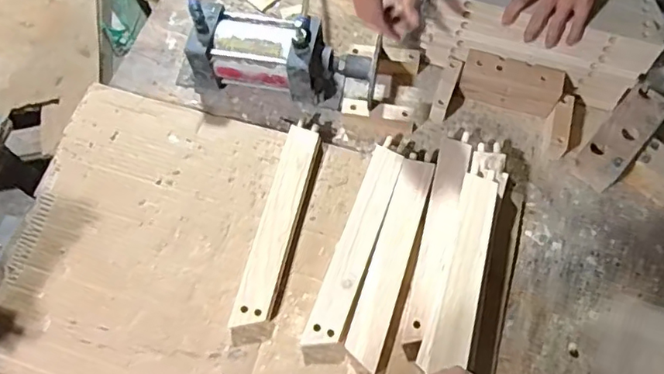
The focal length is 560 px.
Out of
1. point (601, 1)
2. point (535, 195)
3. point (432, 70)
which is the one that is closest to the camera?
point (601, 1)

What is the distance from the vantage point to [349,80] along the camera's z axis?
861mm

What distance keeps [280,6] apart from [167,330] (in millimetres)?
540

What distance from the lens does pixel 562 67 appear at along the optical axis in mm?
774

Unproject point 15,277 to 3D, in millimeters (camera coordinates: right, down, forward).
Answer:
(-417, 118, 743)

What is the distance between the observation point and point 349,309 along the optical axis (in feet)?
2.306

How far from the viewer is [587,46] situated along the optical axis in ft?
2.396

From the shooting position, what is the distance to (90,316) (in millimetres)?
719

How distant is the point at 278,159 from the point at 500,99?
13.51 inches

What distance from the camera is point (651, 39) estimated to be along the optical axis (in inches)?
27.24

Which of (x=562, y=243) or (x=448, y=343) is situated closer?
(x=448, y=343)

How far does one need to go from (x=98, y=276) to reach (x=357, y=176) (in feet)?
1.226

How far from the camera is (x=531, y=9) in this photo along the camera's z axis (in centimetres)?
70.6

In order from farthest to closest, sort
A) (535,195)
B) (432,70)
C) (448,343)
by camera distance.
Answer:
(432,70) > (535,195) > (448,343)

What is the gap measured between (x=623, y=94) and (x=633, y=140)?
97mm

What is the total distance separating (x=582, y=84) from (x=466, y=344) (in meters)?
0.431

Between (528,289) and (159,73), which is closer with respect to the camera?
(528,289)

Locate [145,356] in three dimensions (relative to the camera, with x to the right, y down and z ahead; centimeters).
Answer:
(-22.9, 20.8, 69.5)

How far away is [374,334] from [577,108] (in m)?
0.455

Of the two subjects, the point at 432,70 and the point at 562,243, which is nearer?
the point at 562,243

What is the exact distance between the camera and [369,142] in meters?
0.822

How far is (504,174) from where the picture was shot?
2.413 ft

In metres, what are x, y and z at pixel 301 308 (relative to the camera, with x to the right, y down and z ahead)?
(-0.039, 0.156, 0.726)
